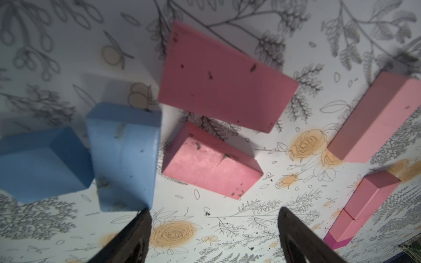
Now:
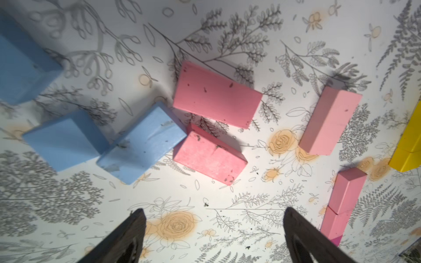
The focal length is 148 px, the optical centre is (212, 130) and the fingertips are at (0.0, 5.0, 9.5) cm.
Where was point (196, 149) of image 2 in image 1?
[194, 160]
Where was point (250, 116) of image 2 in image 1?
[275, 116]
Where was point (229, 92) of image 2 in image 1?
[248, 79]
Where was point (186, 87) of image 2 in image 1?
[179, 70]
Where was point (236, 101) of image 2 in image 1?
[258, 93]
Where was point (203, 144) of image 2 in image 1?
[204, 153]
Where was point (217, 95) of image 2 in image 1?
[229, 83]
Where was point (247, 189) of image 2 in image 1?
[257, 196]
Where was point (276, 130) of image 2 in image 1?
[302, 131]
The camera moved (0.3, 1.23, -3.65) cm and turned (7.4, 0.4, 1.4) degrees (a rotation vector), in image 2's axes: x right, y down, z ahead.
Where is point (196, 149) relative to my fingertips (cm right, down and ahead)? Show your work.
Match in image 1: (194, 160)
Lens distortion: small
Without the rotation = (194, 160) rotated by (-7.4, -0.4, -1.4) degrees = (193, 181)
Disparity in y = 181 - 149 = 32 px
Pixels from centre = 181 - 130 = 51 px
Depth = (focal length · move down - pixels from centre · move ahead) / disparity = (148 · 1.23 - 51 · (-3.65)) / 32 = (182.04 - (-186.15)) / 32 = 368.19 / 32 = 11.5 cm
Right of the camera = (x - centre x) · depth / focal length = (196 - 212) · 11.5 / 148 = -1.2 cm
Down from the camera = (y - centre y) · depth / focal length = (149 - 130) · 11.5 / 148 = 1.5 cm
From the fingertips = (right, down, depth) - fingertips = (-1.2, 1.5, 11.5) - (0.0, 5.0, 9.5) = (-1.2, -3.5, 2.0) cm
Would the fingertips close on that exact spot? no
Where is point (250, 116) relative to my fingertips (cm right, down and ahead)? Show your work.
Match in image 1: (275, 116)
Lens distortion: small
Without the rotation = (275, 116) rotated by (-7.4, -0.4, -1.4) degrees = (273, 134)
Disparity in x = 273 - 250 = 23 px
Pixels from centre = 273 - 212 = 61 px
Depth = (focal length · move right - pixels from centre · move ahead) / disparity = (148 · 0.3 - 61 · (-3.65)) / 23 = (44.4 - (-222.65)) / 23 = 267.05 / 23 = 11.6 cm
Right of the camera = (x - centre x) · depth / focal length = (250 - 212) · 11.6 / 148 = 3.0 cm
Down from the camera = (y - centre y) · depth / focal length = (116 - 130) · 11.6 / 148 = -1.1 cm
From the fingertips = (right, down, depth) - fingertips = (3.0, -1.1, 11.6) - (0.0, 5.0, 9.5) = (3.0, -6.1, 2.1) cm
Would the fingertips close on that exact spot? no
